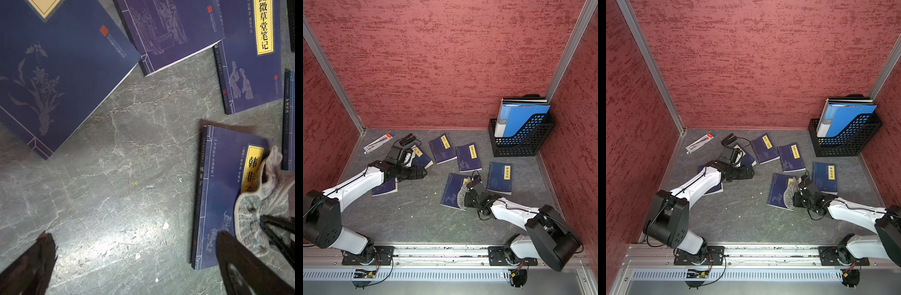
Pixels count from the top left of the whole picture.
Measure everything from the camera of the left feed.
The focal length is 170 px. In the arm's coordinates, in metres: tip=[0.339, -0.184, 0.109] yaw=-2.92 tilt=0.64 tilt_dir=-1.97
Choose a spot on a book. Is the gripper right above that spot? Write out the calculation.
Book: pixel (221, 193)
Spot straight below the gripper: (100, 198)
Offset right in the picture ≈ 0.176 m
Offset up in the picture ≈ -0.009 m, after correcting for the viewing angle (in raw pixels, the point is above the landing spot)
Picture right, in the arm's axes = (cos(yaw), sin(yaw)) = (cos(-2.92), sin(-2.92)) = (-0.976, -0.220)
Picture up, in the arm's axes = (-sin(yaw), cos(yaw)) = (0.220, -0.976)
Move = offset right × picture right + offset up × picture up = 0.176 × (-0.976, -0.220) + (-0.009) × (0.220, -0.976) = (-0.174, -0.030) m
Target = tip + move = (0.339, -0.184) + (-0.174, -0.030) = (0.165, -0.214) m
Length of the move = √((-0.174)² + (-0.030)²) = 0.177 m
Lined up (within 0.02 m)? 0.177 ≥ 0.02, so no
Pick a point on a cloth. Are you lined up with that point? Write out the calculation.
Cloth: pixel (256, 214)
Spot straight below the gripper: (100, 198)
Offset right in the picture ≈ 0.240 m
Offset up in the picture ≈ -0.043 m
Picture right, in the arm's axes = (cos(yaw), sin(yaw)) = (cos(-2.92), sin(-2.92)) = (-0.976, -0.220)
Picture up, in the arm's axes = (-sin(yaw), cos(yaw)) = (0.220, -0.976)
Move = offset right × picture right + offset up × picture up = 0.240 × (-0.976, -0.220) + (-0.043) × (0.220, -0.976) = (-0.244, -0.011) m
Target = tip + move = (0.339, -0.184) + (-0.244, -0.011) = (0.095, -0.195) m
Length of the move = √((-0.244)² + (-0.011)²) = 0.244 m
Lined up (within 0.02 m)? 0.244 ≥ 0.02, so no
